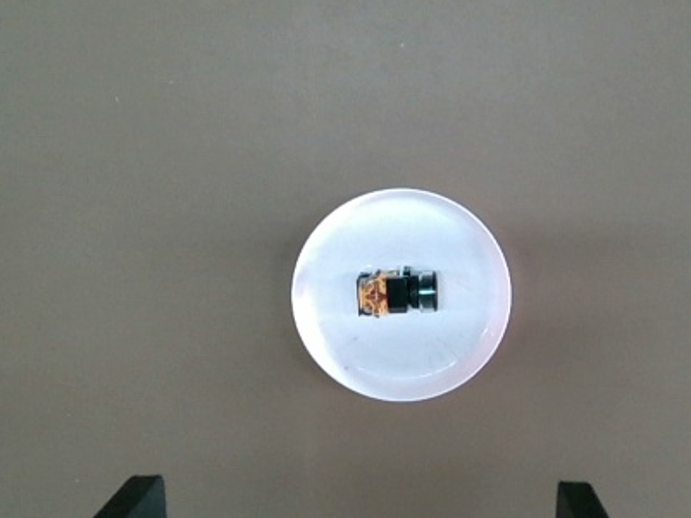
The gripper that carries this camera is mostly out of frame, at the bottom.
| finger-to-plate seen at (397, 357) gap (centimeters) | 42.7 |
